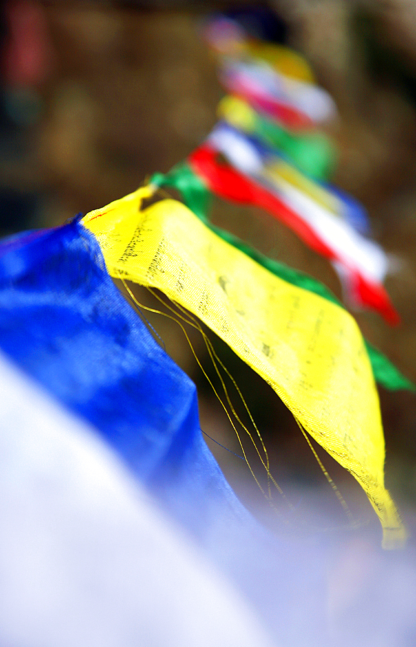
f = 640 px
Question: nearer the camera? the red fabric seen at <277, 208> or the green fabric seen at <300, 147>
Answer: The red fabric.

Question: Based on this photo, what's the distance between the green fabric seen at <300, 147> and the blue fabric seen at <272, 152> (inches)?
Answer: Approximately 8.4 inches.

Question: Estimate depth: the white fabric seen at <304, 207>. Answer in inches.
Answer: Approximately 26.5 inches.

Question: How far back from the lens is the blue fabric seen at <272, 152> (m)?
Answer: Approximately 0.792 meters.

